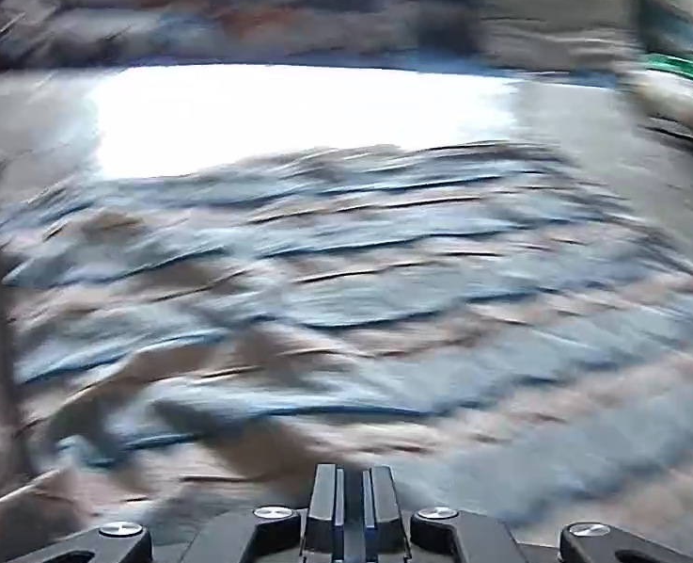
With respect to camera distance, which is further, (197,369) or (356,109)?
(356,109)

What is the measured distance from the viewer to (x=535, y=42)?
2.06 m

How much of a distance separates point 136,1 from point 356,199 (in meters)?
1.57

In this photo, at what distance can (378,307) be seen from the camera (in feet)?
1.16

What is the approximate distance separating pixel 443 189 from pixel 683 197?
228 mm

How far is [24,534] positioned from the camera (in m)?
0.21

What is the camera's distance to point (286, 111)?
1.855 feet

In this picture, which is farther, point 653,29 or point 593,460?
point 653,29

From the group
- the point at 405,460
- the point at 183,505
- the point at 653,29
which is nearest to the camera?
the point at 183,505

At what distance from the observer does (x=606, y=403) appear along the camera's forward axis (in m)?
0.31

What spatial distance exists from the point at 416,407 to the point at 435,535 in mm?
190

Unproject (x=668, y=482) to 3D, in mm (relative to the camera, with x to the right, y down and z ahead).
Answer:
(135, 83, 263)

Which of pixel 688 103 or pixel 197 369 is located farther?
pixel 688 103

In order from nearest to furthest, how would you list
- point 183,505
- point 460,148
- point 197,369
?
1. point 183,505
2. point 197,369
3. point 460,148

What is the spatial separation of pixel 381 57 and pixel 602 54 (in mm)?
737

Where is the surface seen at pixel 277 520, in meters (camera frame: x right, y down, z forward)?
(-0.011, 0.037, 0.104)

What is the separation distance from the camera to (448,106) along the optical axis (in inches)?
24.77

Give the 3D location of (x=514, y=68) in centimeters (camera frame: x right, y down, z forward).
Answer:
(51.2, -65.4, 203.0)

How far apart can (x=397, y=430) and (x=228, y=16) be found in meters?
1.77

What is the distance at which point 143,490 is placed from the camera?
23.4 cm

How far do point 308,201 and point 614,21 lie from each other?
212.2 cm

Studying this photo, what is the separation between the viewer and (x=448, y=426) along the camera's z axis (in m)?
0.28

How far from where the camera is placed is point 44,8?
150.8 centimetres
